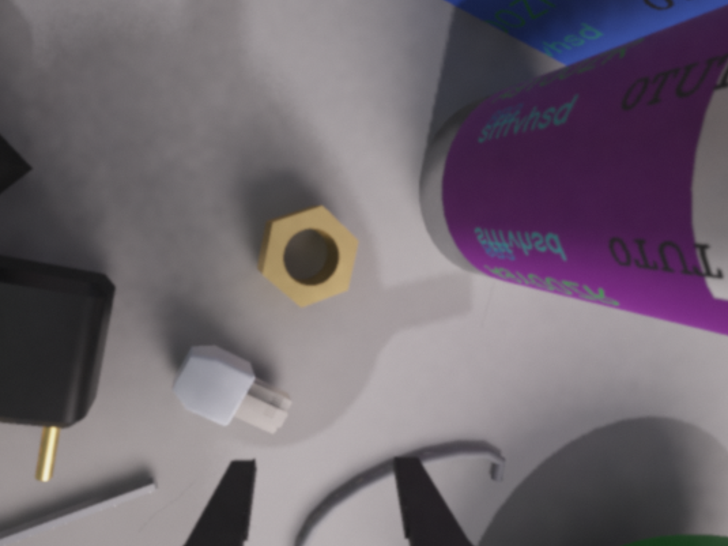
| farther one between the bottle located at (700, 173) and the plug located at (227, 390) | The plug. |
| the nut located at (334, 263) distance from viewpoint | 14 cm. |
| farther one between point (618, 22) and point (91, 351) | Point (618, 22). |
